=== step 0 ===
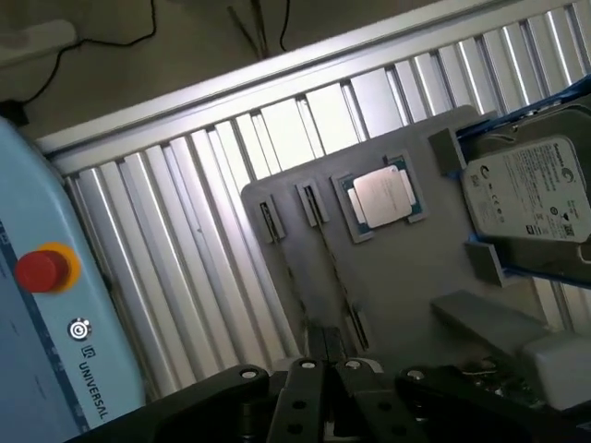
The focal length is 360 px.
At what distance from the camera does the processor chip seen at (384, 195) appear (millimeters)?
About 288 millimetres

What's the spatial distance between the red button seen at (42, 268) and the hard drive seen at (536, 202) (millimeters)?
About 324 millimetres

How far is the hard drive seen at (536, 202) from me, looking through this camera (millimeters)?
About 218 millimetres

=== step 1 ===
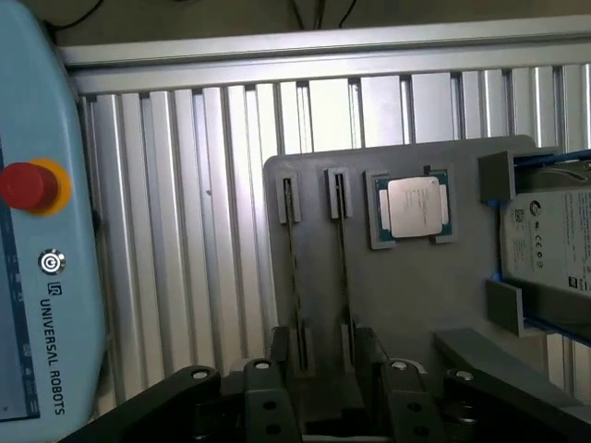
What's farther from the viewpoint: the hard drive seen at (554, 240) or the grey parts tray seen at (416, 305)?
The grey parts tray

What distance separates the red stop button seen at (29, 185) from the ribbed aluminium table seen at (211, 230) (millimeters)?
About 121 millimetres

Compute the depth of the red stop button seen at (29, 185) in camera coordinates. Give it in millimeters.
About 217 millimetres

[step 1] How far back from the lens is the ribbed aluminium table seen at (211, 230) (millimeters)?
About 285 millimetres

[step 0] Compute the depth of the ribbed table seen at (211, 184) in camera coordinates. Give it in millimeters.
About 309 millimetres

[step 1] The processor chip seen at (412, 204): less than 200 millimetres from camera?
No

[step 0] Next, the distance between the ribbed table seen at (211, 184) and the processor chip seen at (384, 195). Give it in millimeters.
About 143 millimetres

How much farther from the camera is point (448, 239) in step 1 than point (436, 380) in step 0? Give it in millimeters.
169 millimetres

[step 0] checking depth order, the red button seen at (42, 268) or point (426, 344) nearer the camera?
The red button seen at (42, 268)

